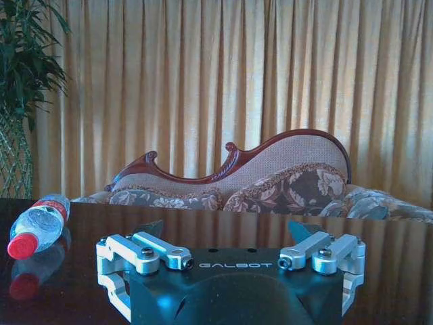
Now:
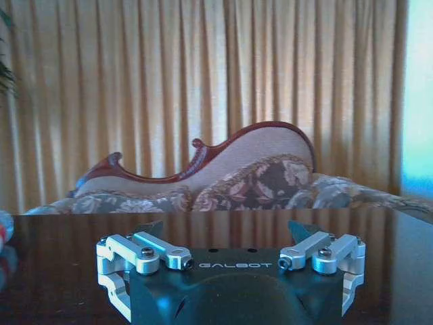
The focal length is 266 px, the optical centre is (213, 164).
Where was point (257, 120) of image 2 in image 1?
[291, 128]
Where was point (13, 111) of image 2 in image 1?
[62, 108]
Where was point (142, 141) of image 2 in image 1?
[176, 142]
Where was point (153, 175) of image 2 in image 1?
[185, 175]
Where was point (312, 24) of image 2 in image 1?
[355, 31]
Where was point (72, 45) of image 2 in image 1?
[118, 49]
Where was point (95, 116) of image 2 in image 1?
[135, 115]
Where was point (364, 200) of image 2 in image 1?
[403, 216]
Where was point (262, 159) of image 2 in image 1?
[295, 166]
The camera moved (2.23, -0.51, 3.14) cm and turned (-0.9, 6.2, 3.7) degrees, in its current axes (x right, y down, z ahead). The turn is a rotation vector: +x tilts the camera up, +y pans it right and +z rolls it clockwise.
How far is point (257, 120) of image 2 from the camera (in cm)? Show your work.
Match in image 1: (291, 128)
Lens distortion: small
With the camera's turn undone = (291, 128) rotated by (0.9, -6.2, -3.7) degrees = (258, 121)
Shift in x = 258 - 257 = 1 px, too small to triangulate
Depth by eye ≈ 236.5 cm
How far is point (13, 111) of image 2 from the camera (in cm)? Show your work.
Match in image 1: (62, 108)
Lens distortion: small
With the camera's turn undone = (62, 108) rotated by (0.9, -6.2, -3.7) degrees = (17, 111)
Shift in x = 17 - 13 = 4 px, too small to triangulate
Depth by eye ≈ 227.3 cm
